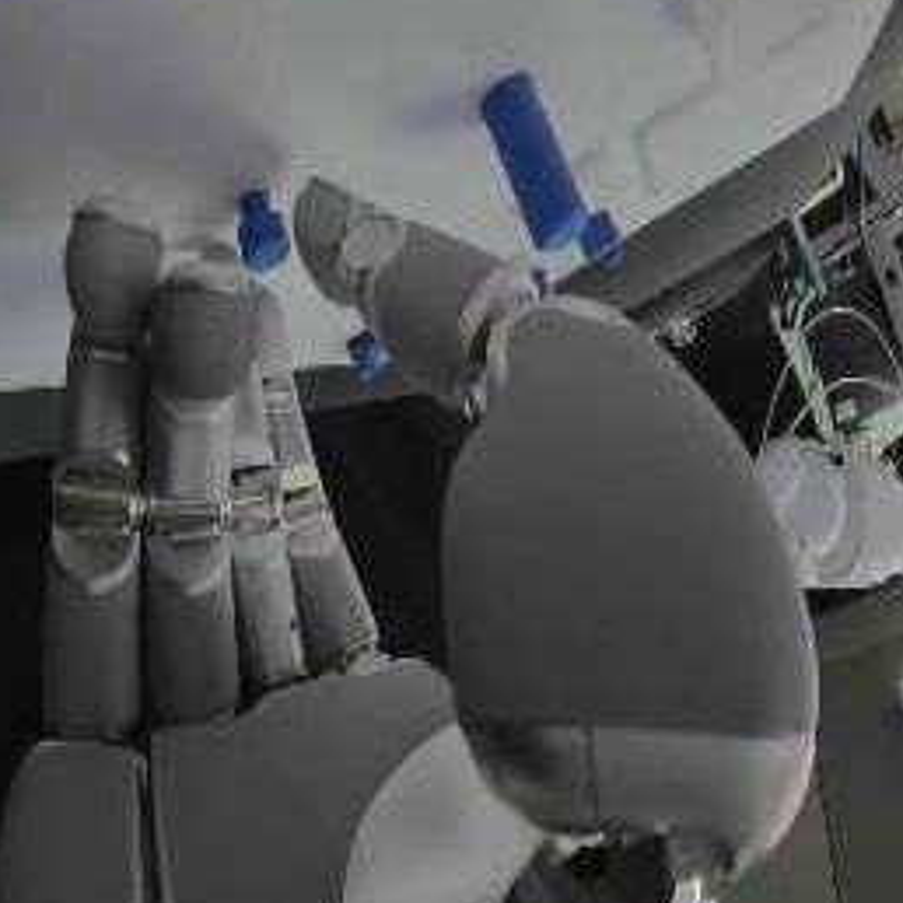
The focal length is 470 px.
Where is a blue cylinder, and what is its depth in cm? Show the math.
Position in the image: (544, 187)
Edges: (502, 82), (566, 242)
Apparent size = sqrt((566 - 502)^2 + (242 - 82)^2) = 172 px
Real size: about 4.1 cm
Depth = focal length * real size / apparent size = 470 * 4.1 / 172 = 11.2 cm
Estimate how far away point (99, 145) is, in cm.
9.3
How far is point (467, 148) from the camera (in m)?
0.159
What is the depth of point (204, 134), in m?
0.107
